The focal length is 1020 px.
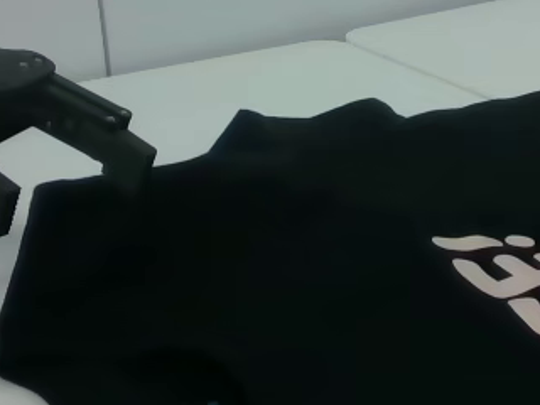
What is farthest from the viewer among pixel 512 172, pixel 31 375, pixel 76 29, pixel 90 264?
pixel 76 29

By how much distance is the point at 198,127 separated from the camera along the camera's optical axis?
2.223 feet

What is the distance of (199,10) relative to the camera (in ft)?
2.73

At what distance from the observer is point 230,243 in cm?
49.9

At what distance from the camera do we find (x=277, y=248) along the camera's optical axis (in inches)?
19.38

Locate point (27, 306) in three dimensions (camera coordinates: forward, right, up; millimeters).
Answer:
(445, -105, -45)

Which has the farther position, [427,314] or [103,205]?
[103,205]

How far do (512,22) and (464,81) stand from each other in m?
0.17

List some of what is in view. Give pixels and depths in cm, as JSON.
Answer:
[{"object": "shirt", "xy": [419, 299], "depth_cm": 44.7}]

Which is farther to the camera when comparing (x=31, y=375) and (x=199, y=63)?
(x=199, y=63)

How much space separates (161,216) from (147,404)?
0.15 meters

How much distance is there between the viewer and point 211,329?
42.6cm

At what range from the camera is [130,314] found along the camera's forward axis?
442 millimetres

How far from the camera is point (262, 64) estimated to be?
80.5 cm

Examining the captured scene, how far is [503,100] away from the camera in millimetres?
673

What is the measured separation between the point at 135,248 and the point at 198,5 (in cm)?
38.4

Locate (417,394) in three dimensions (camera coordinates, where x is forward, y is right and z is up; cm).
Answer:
(38.4, 5.4, -7.0)

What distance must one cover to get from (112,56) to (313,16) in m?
0.18
